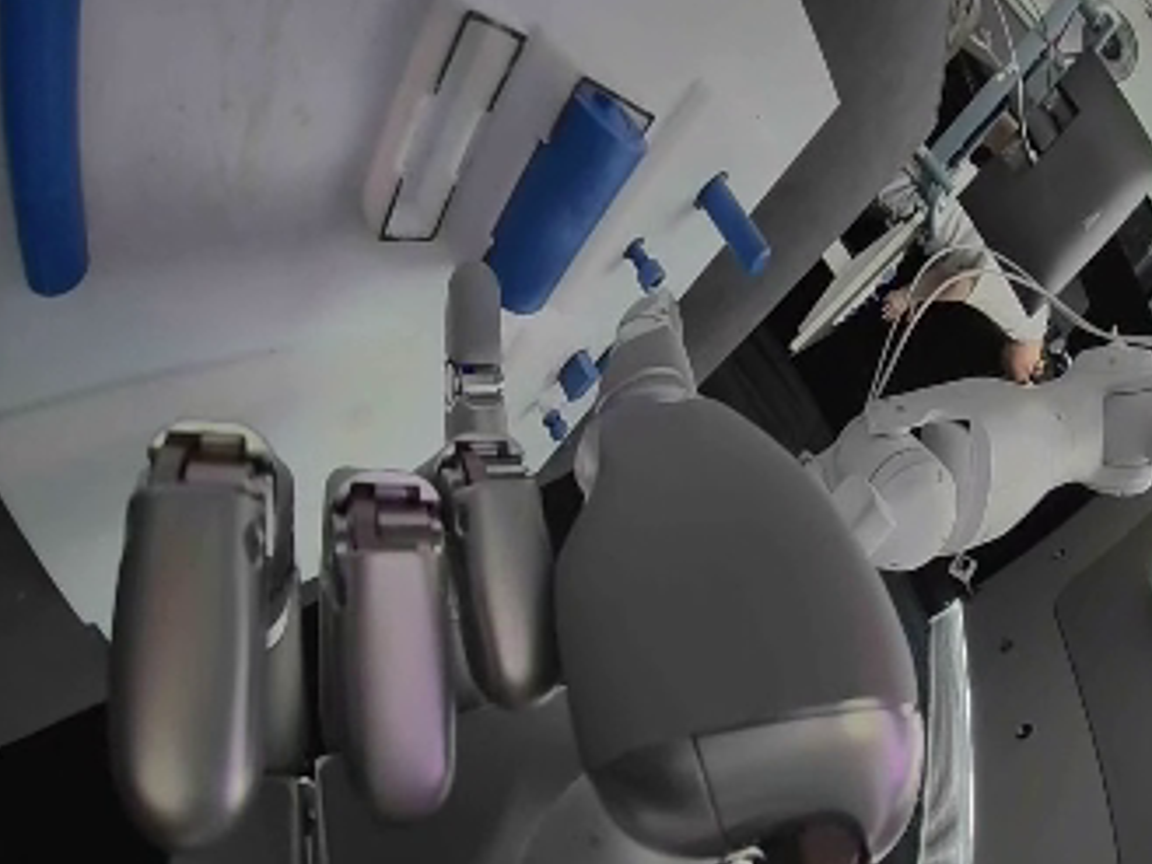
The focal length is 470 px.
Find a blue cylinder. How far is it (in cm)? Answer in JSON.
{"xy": [593, 145], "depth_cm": 11.6}
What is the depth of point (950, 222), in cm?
103.7
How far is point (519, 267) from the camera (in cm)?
14.3
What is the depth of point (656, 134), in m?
0.173
